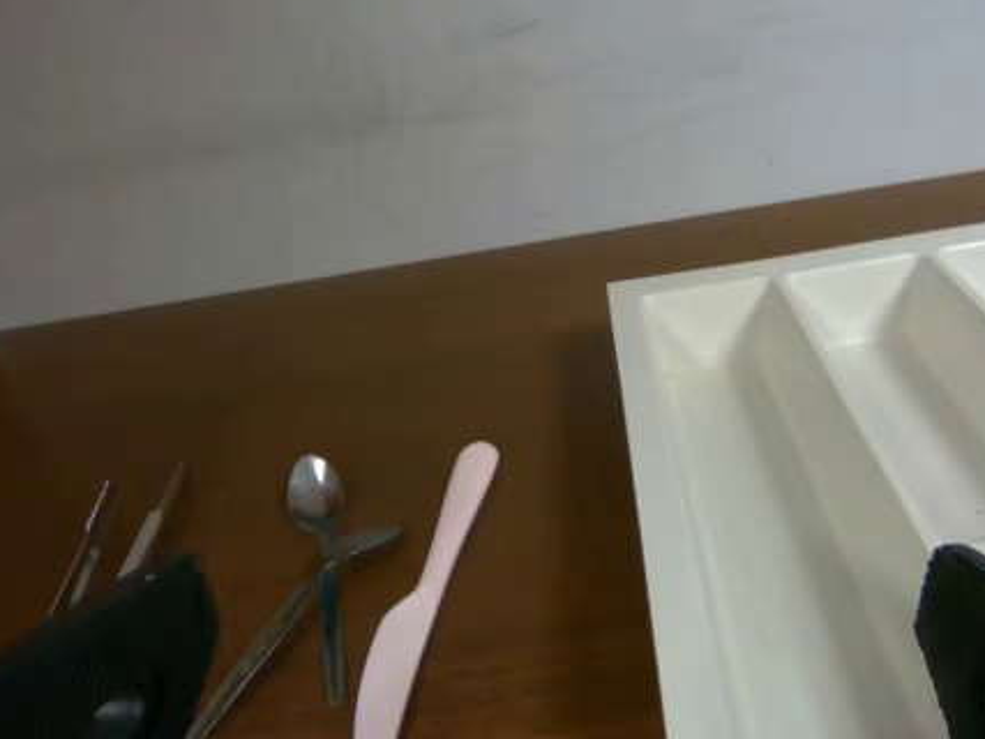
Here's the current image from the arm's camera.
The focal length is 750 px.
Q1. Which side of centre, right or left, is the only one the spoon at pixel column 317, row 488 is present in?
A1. left

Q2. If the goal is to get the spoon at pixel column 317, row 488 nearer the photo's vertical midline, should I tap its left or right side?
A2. left

